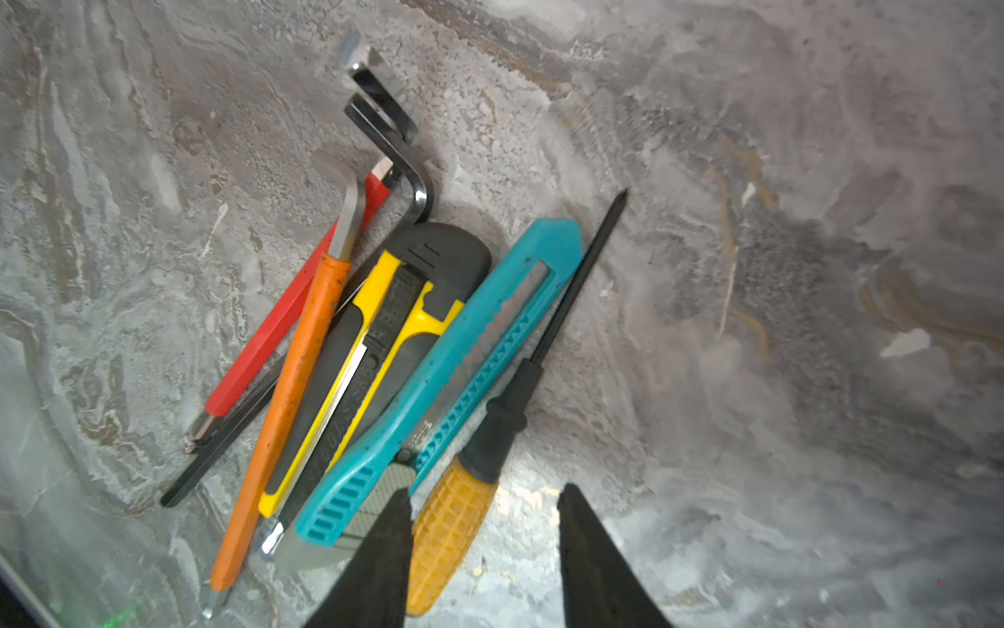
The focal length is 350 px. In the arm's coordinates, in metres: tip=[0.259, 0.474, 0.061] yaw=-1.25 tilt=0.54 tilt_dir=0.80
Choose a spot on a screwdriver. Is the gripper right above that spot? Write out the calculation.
Screwdriver: at (455, 511)
Where the gripper would land: (497, 460)
Gap right in the image ≈ -0.014 m
Gap up in the image ≈ -0.016 m
Image right, in the arm's axes = (cos(yaw), sin(yaw)) = (cos(-1.25), sin(-1.25)) = (0.315, -0.949)
Image up, in the arm's axes = (-sin(yaw), cos(yaw)) = (0.949, 0.315)
Move = gap right × image right + gap up × image up = -0.014 × (0.315, -0.949) + (-0.016) × (0.949, 0.315) = (-0.020, 0.008) m
Goal = tip + move = (0.259, 0.474) + (-0.020, 0.008) = (0.239, 0.482) m
Length of the move = √((-0.020)² + 0.008²) = 0.022 m
Lined up (within 0.02 m)? 0.022 ≥ 0.02, so no
